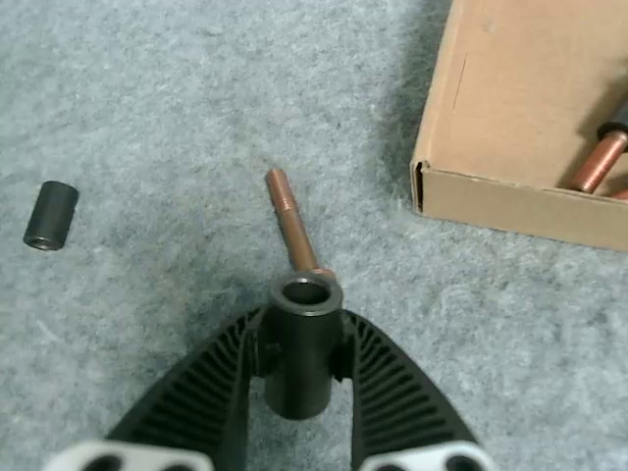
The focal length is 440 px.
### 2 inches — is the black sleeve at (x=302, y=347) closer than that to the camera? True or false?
False

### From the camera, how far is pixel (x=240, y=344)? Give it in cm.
11

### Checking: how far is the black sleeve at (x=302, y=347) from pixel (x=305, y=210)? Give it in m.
0.11

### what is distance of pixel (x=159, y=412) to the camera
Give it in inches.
3

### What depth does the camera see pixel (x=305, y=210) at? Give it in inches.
8

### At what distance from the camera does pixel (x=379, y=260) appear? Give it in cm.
19

